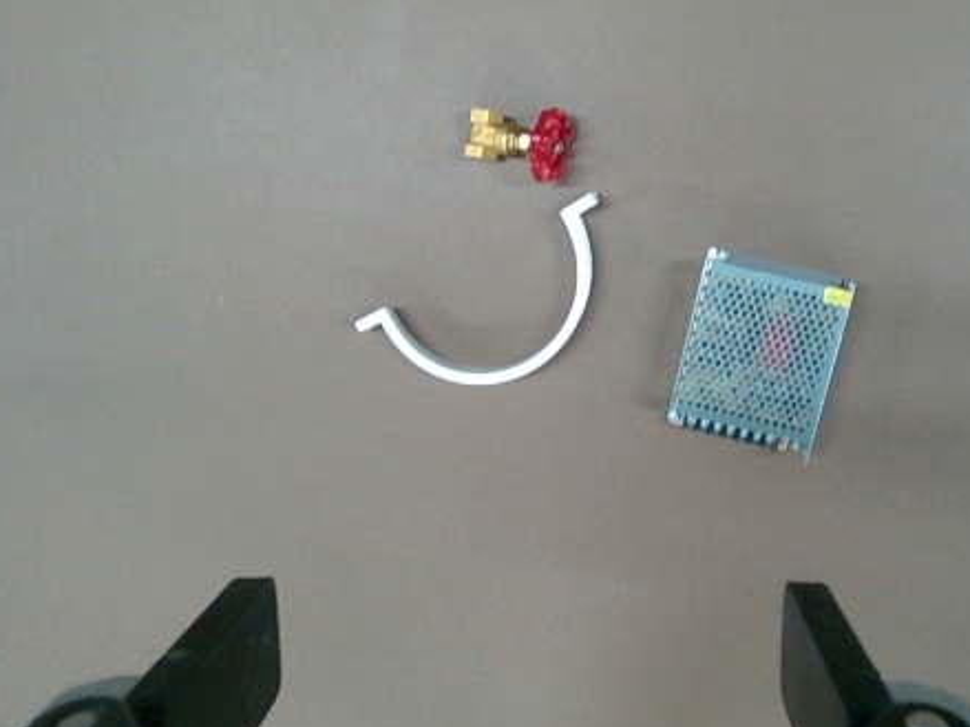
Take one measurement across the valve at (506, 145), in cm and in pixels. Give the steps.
Actual size ≈ 7.6 cm
Edge pixels: (465, 145), (571, 145)
Size in the image = 571 - 465 = 106 px
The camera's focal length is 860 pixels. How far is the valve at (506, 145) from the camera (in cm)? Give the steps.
Distance from the camera = focal length * actual size / size in the image = 860 * 7.6 / 106 = 61.7 cm
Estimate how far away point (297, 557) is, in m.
0.677
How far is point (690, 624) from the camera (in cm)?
65.2
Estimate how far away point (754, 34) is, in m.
0.594
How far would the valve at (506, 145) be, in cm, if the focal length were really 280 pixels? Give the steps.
Distance from the camera = focal length * actual size / size in the image = 280 * 7.6 / 106 = 20.1 cm
